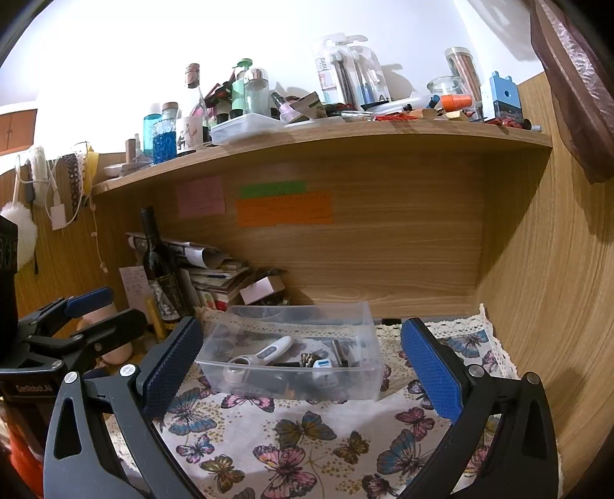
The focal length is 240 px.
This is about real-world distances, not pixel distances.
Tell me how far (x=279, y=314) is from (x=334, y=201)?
9.40 inches

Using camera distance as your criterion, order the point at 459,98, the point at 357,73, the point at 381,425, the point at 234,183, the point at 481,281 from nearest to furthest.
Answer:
the point at 459,98 < the point at 381,425 < the point at 357,73 < the point at 481,281 < the point at 234,183

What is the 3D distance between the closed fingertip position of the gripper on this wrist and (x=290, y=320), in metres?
0.321

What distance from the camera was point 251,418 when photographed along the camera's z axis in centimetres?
26.5

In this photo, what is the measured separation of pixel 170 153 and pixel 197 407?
0.391m

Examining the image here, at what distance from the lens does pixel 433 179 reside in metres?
0.377

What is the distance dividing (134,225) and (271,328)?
41.4 centimetres

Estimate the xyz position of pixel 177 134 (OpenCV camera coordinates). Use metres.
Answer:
(-0.185, -0.180, 0.287)

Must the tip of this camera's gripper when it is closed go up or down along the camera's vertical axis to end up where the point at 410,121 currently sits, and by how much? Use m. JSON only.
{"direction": "up", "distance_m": 0.165}

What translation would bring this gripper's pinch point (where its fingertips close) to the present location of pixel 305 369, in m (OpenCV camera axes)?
(0.004, 0.104, 0.139)

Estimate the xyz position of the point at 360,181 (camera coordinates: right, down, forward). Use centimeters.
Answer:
(11.1, -13.7, 41.9)

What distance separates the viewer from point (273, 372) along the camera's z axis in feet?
0.901

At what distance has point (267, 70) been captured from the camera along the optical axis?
0.399 meters

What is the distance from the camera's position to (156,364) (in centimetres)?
7.0

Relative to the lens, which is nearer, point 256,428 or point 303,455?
point 303,455

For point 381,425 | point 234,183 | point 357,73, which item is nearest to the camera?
point 381,425

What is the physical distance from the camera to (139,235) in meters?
0.442

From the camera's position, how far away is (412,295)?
462 millimetres

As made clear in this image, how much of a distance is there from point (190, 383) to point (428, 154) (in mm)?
580

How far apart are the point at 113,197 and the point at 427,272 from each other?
0.710 m

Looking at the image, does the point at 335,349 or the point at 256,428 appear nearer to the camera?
the point at 256,428

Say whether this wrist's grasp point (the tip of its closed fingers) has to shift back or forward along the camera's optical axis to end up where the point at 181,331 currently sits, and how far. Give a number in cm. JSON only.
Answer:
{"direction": "back", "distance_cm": 3.8}

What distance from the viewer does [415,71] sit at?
1.068 ft

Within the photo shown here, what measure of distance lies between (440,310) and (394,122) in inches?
16.57

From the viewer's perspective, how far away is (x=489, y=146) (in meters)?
0.217

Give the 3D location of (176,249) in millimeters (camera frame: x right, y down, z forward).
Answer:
(-247, -11, 423)

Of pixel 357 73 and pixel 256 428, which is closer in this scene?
pixel 256 428
